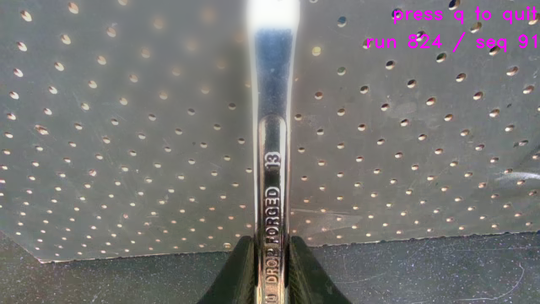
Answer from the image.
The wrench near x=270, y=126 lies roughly 1.9 inches from the fingertips.
